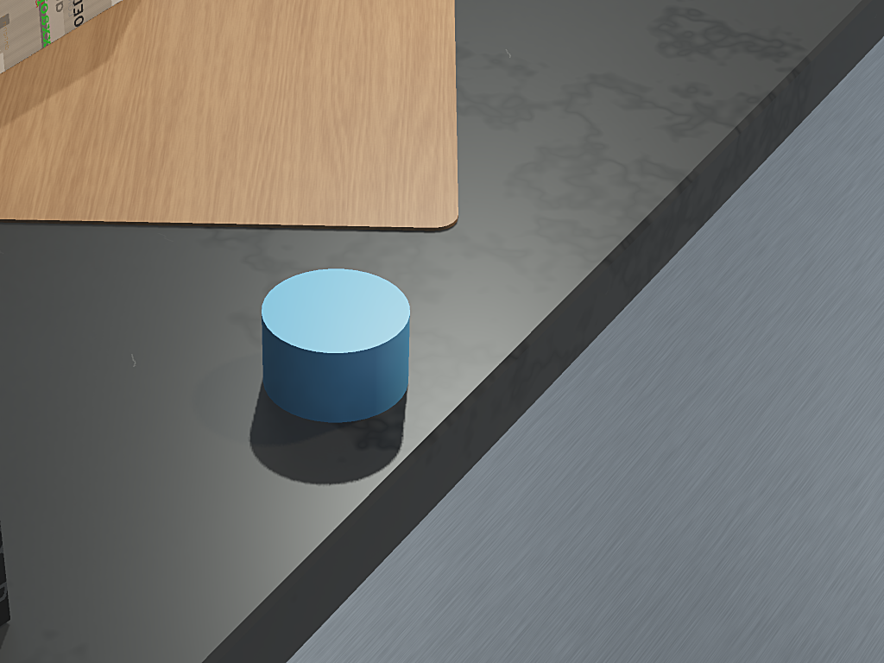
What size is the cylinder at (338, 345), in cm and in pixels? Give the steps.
Physical size ≈ 4.2 cm
Edge pixels: (262, 345), (408, 345)
Apparent size = 408 − 262 = 146 px
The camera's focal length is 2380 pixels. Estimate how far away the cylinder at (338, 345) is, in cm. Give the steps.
Depth = focal length × physical size / apparent size = 2380 × 4.2 / 146 = 68.5 cm
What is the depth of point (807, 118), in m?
2.306
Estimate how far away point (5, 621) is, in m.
0.611
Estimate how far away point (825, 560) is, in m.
1.768
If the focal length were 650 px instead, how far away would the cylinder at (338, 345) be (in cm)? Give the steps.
Depth = focal length × physical size / apparent size = 650 × 4.2 / 146 = 18.7 cm
